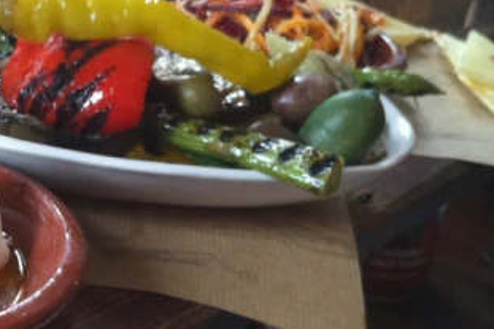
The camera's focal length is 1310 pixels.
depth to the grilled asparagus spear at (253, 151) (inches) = 22
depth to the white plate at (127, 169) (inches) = 21
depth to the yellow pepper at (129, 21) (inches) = 23
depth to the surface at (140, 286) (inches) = 21
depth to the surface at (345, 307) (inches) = 21
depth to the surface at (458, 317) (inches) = 27
